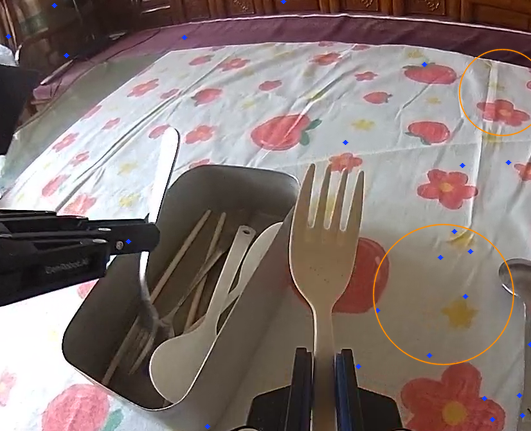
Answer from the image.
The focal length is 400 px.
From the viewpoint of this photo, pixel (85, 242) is 18 cm away.
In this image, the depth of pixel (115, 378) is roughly 28 cm.
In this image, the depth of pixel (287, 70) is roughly 61 cm.
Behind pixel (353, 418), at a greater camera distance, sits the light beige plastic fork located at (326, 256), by 8 cm.
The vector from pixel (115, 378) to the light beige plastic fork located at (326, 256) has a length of 22 cm.
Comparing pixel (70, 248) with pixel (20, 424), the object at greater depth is pixel (20, 424).
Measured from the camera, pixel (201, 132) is 52 cm away.
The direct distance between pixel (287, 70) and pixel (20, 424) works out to 59 cm.
